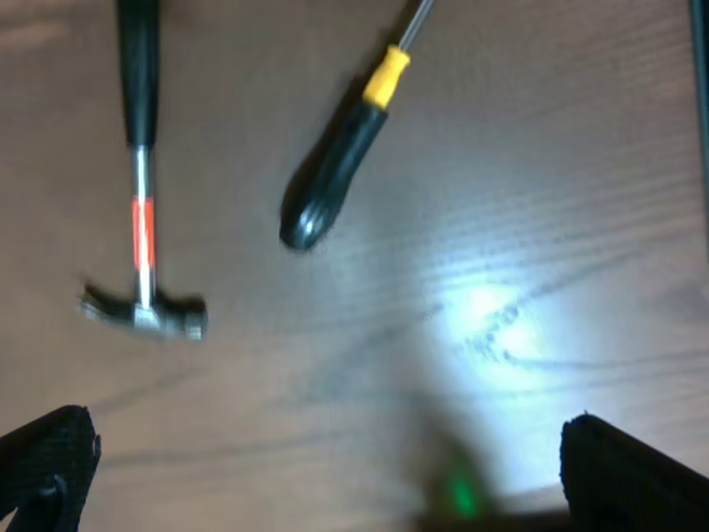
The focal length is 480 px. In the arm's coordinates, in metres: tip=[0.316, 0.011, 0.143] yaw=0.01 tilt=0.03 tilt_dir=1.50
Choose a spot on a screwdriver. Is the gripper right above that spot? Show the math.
Screwdriver: pixel (313, 206)
Spot straight below the gripper: (329, 215)
Error right in the picture: about -0.007 m
Error up in the picture: about 0.004 m
Picture right, in the arm's axes = (cos(yaw), sin(yaw)) = (cos(0.01), sin(0.01)) = (1.000, 0.010)
Picture up, in the arm's axes = (-sin(yaw), cos(yaw)) = (-0.010, 1.000)
Move = error right * picture right + error up * picture up = -0.007 * (1.000, 0.010) + 0.004 * (-0.010, 1.000) = (-0.007, 0.004) m
Target = tip + move = (0.316, 0.011) + (-0.007, 0.004) = (0.309, 0.015) m
Distance to move = sqrt((-0.007)^2 + 0.004^2) = 0.008 m
Lined up (within 0.02 m)? 0.008 < 0.02, so yes
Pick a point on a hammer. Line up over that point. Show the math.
Hammer: pixel (169, 318)
Spot straight below the gripper: (329, 215)
Error right in the picture: about -0.086 m
Error up in the picture: about -0.061 m
Picture right, in the arm's axes = (cos(yaw), sin(yaw)) = (cos(0.01), sin(0.01)) = (1.000, 0.010)
Picture up, in the arm's axes = (-sin(yaw), cos(yaw)) = (-0.010, 1.000)
Move = error right * picture right + error up * picture up = -0.086 * (1.000, 0.010) + (-0.061) * (-0.010, 1.000) = (-0.085, -0.062) m
Target = tip + move = (0.316, 0.011) + (-0.085, -0.062) = (0.231, -0.051) m
Distance to move = sqrt((-0.085)^2 + (-0.062)^2) = 0.105 m
Lined up before moving (within 0.02 m)? 0.105 >= 0.02, so no
